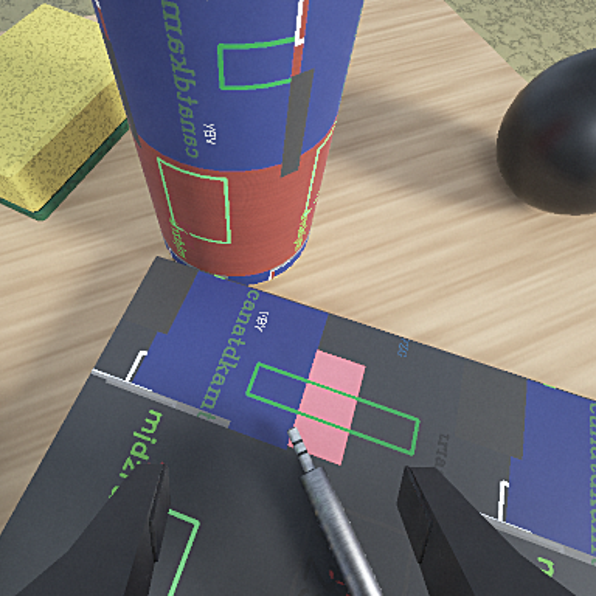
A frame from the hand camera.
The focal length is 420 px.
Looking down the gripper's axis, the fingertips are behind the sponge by 4.4 inches.
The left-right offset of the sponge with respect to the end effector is 4.1 inches left.
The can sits 3.7 inches from the gripper's fingertips.
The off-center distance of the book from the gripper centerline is 1.0 inches right.
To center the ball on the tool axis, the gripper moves 4.5 inches right and 3.3 inches up.
